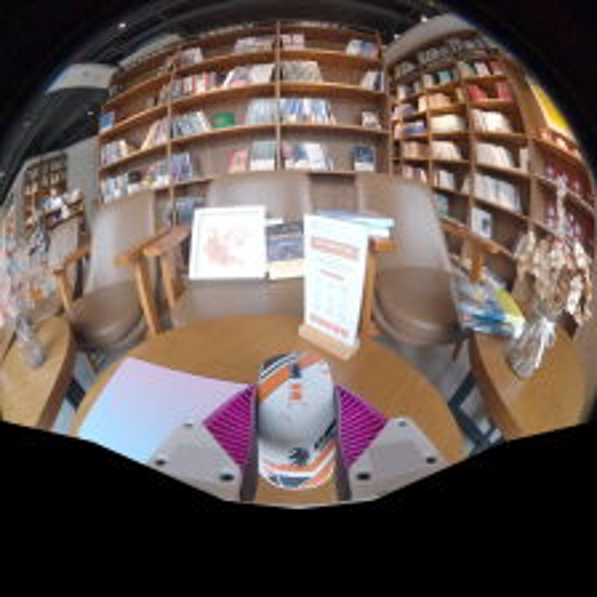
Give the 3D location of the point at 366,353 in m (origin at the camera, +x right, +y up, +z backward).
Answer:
(0.115, -0.094, -0.378)

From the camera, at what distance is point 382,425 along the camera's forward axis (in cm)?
9.4

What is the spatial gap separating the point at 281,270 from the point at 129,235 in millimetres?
736

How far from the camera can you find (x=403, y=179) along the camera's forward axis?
90.9 centimetres

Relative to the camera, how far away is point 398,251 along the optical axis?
932 millimetres

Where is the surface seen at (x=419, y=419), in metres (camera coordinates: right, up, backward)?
(0.166, -0.168, -0.256)

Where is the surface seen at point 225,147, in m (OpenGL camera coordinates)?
(-0.618, 1.259, -1.594)

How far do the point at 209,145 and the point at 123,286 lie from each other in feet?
4.743

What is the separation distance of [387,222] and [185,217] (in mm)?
1587

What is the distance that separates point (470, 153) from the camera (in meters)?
1.557

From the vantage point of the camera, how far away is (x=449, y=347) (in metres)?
1.136

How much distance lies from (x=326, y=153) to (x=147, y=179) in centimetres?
150.1

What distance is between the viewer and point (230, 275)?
83.2cm

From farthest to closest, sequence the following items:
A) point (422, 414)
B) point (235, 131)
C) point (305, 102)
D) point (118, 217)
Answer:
point (235, 131) > point (305, 102) > point (118, 217) > point (422, 414)

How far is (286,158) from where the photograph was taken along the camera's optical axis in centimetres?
146.6

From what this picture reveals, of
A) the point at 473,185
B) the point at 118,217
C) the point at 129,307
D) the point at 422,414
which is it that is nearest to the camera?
the point at 422,414

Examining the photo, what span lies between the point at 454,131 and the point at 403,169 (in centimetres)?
135.7

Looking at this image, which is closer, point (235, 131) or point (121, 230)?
point (121, 230)

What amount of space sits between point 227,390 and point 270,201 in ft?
2.521

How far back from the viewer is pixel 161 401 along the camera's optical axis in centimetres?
27.7

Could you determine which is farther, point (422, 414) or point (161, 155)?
point (161, 155)

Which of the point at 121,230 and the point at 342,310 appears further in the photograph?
the point at 121,230

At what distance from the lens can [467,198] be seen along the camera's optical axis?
1.894 metres
